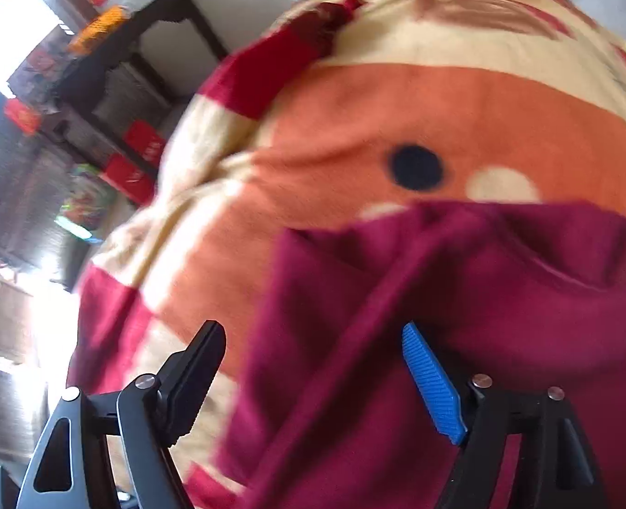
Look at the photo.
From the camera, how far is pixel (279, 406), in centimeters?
About 11.1 centimeters from the camera.
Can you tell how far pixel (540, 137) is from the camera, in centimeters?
Its depth is about 10.5 centimeters.
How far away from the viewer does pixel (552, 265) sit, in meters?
Close to 0.097 meters.
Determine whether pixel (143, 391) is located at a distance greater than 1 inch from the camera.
yes
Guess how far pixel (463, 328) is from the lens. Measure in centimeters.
Estimated at 10.6 centimeters.
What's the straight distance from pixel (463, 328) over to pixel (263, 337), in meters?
It comes to 0.089 meters.
